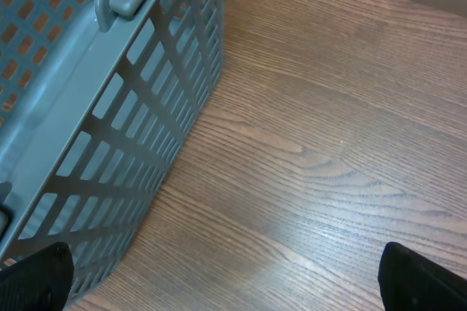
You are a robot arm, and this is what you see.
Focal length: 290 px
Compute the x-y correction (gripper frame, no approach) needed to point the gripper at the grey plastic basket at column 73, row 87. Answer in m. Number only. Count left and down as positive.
0.065, -0.043
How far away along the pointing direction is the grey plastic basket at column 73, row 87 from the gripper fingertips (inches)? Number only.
2.3
